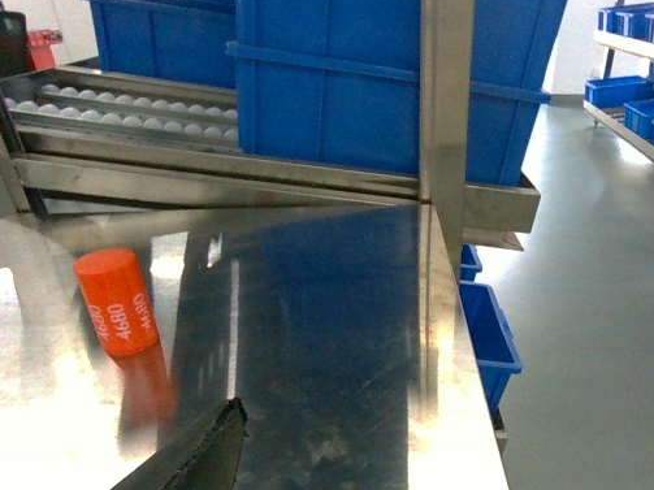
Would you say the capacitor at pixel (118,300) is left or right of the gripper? left
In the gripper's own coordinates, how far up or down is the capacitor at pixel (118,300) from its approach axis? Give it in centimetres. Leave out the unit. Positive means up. -14.7
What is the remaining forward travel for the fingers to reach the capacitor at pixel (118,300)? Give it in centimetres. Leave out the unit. 28.4
